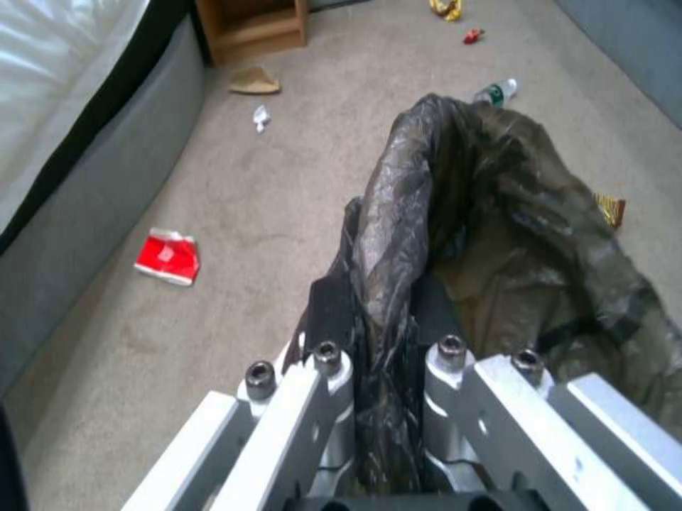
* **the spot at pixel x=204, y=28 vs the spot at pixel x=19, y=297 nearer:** The spot at pixel x=19, y=297
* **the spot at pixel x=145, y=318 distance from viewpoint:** 0.718 m
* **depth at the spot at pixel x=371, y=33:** 1.333 m
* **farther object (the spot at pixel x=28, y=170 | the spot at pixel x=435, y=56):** The spot at pixel x=435, y=56
